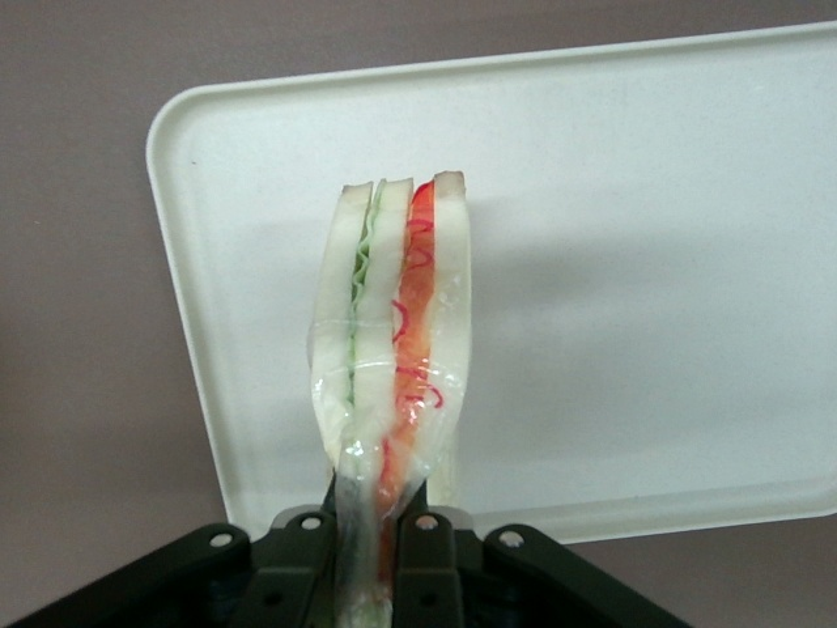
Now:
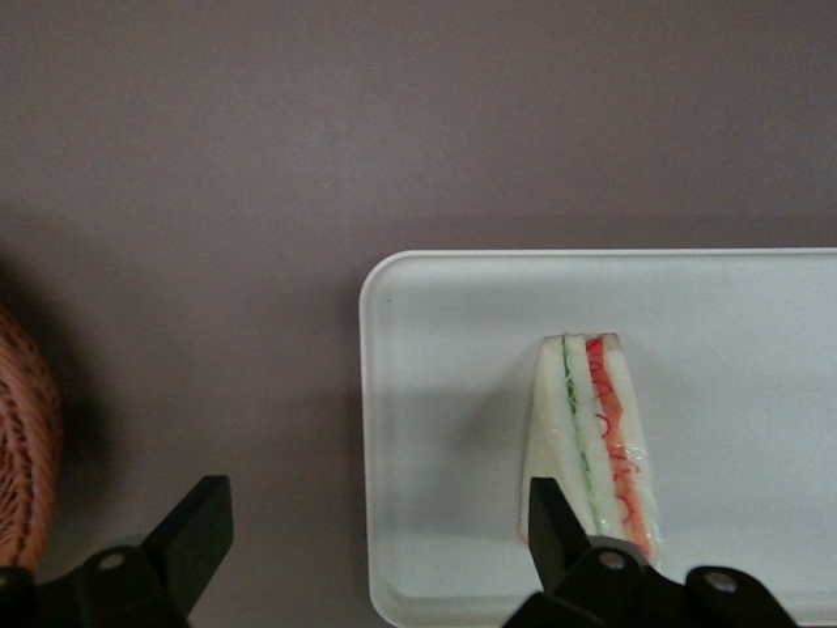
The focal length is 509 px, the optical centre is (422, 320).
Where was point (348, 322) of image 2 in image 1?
[148, 196]
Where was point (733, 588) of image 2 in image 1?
on the gripper
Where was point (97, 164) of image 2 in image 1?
out of view
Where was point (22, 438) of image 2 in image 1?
out of view
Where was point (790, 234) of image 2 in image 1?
[701, 24]
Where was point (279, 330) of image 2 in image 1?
[63, 214]
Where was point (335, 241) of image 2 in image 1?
[110, 88]
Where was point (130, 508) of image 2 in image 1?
out of view
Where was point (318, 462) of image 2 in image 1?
[146, 379]
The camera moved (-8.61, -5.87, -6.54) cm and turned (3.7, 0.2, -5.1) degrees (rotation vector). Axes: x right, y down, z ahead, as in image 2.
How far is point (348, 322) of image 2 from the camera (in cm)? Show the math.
In image 1: (148, 196)
Lens distortion: small
Corrected for the turn = (148, 196) rotated by (-3.7, -0.2, 5.1) degrees = (160, 207)
Parallax in x = 160 − 348 = -188 px
Pixels from centre = 160 − 422 = -262 px
Depth = (focal length × move right − pixels from centre × move ahead) / parallax = (509 × (-8.61) − (-262) × (-6.54)) / (-188) = (-4382.49 − 1713.48) / (-188) = -6095.97 / (-188) = 32.4 cm
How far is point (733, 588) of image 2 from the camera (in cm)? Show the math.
In image 1: it moves with the camera, so can't triangulate
Estimated depth ≈ 9.2 cm
